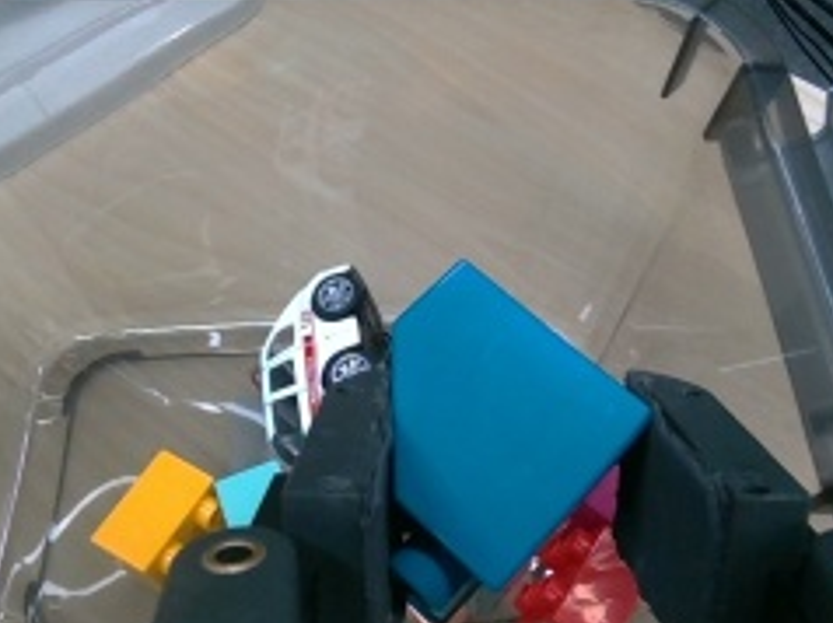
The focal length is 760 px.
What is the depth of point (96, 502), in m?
0.248
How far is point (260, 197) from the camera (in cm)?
23.5
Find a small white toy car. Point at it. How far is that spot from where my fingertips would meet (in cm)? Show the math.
Where the fingertips would meet: pixel (507, 425), depth ≈ 11.2 cm
Small white toy car: pixel (327, 337), depth ≈ 22.7 cm
Forward = object depth − fingertip depth = 22.7 − 11.2 = 11.5 cm
Right of the fingertips ≈ -4.4 cm
Down from the fingertips ≈ -1.9 cm
Distance = √(forward² + right² + down²) = √(11.5² + (-4.4)² + (-1.9)²) = 12.5 cm
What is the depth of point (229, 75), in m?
0.196
